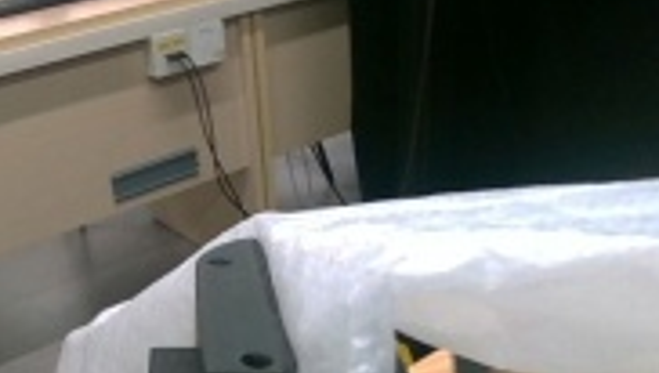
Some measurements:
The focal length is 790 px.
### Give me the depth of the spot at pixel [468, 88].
around 165.4 cm

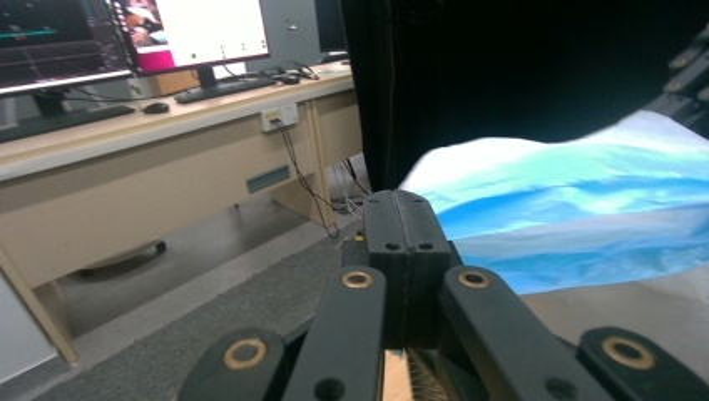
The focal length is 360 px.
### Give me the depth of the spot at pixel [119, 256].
around 168.8 cm

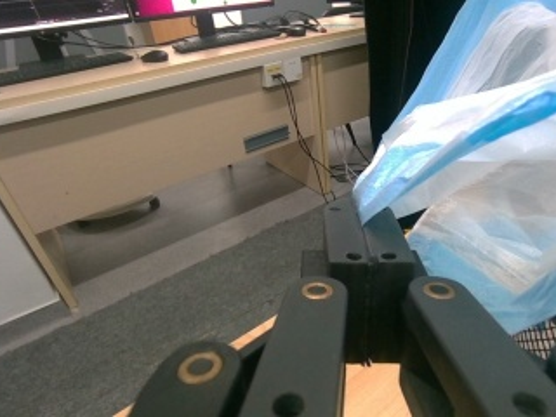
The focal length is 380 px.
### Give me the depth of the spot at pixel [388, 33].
around 131.9 cm

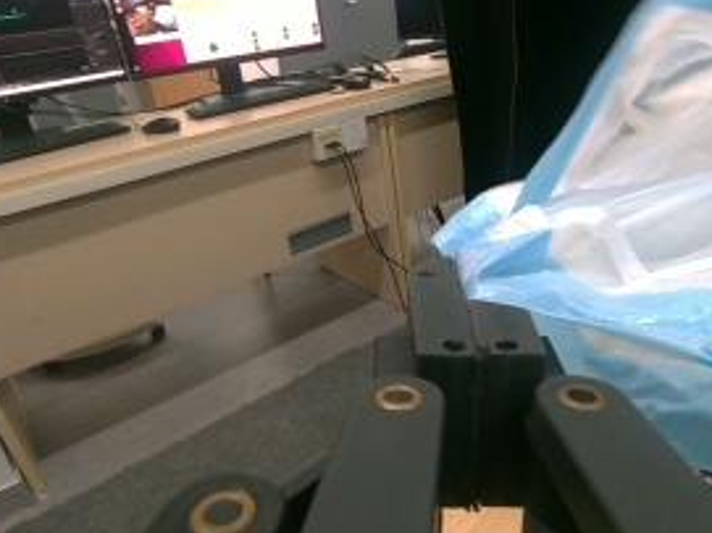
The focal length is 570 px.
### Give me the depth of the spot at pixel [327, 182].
around 163.9 cm

